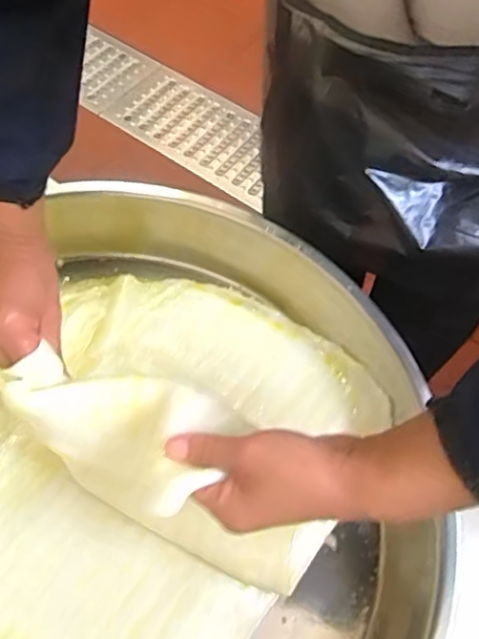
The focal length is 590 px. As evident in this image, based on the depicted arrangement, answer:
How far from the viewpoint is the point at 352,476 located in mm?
310

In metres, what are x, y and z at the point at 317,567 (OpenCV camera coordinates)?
(0.060, 0.196, 0.473)

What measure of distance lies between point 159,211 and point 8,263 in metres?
0.286

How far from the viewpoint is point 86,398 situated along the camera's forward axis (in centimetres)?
39.2

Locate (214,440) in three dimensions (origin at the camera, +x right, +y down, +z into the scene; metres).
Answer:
(-0.015, 0.070, 0.344)

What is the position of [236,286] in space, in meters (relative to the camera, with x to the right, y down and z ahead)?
(-0.005, -0.033, 0.597)

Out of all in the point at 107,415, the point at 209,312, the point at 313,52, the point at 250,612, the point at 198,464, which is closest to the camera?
the point at 198,464

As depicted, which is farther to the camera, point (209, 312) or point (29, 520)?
point (209, 312)

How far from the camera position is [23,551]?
450mm

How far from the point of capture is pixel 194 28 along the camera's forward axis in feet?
4.677

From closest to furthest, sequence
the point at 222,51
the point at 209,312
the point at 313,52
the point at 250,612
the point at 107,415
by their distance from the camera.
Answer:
the point at 107,415 → the point at 250,612 → the point at 313,52 → the point at 209,312 → the point at 222,51

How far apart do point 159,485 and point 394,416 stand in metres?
0.230

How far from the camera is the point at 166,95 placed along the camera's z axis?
1.511 m

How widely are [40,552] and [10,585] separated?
30 mm

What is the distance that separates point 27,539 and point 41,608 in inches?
2.10

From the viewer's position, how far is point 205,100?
4.931 ft

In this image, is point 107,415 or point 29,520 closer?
point 107,415

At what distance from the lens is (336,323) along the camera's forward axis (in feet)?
1.863

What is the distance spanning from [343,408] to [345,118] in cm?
27.8

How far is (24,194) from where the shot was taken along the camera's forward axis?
0.382 metres

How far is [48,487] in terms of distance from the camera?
1.560ft

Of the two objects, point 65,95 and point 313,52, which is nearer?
point 65,95

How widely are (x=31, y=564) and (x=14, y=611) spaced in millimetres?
33
